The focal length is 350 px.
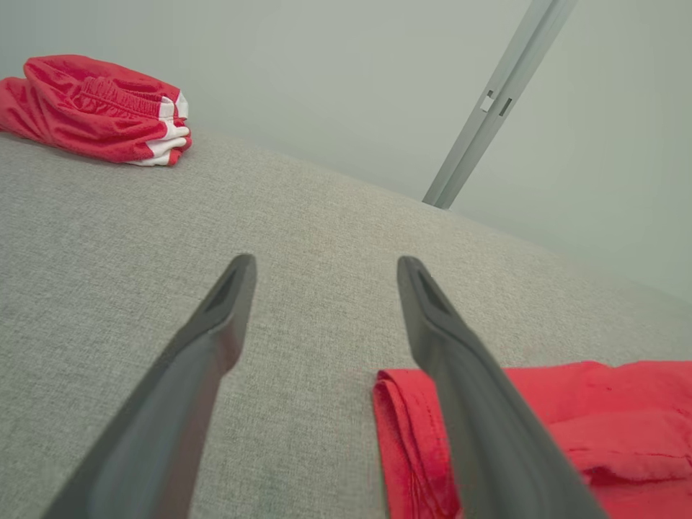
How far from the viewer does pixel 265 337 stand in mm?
211

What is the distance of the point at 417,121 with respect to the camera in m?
0.709

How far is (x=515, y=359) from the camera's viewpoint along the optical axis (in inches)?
10.91

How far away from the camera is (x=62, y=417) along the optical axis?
14.5cm

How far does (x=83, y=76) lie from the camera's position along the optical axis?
0.327 metres

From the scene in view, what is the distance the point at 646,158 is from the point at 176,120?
2.992 feet

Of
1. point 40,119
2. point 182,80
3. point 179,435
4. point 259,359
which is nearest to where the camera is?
point 179,435

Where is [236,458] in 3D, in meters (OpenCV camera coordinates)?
(-0.051, 0.094, 0.162)

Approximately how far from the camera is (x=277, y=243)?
27.8 cm

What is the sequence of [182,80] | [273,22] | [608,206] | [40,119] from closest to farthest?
[40,119]
[273,22]
[182,80]
[608,206]

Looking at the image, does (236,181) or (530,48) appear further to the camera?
(530,48)

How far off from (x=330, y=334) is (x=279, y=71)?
596mm

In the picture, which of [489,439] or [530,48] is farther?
[530,48]

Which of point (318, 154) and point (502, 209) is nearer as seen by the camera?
point (318, 154)

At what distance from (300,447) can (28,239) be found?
0.208m

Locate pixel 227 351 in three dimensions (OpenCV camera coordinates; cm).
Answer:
(-2.7, 2.1, 7.9)

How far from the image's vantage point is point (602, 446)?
209mm

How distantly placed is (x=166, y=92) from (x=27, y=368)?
34.5 cm

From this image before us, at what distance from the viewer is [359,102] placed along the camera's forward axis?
2.247 ft

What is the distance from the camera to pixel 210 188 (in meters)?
0.306

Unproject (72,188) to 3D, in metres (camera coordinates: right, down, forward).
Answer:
(-0.209, -0.054, 0.246)

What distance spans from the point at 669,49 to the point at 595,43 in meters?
0.140

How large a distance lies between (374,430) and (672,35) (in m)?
0.871
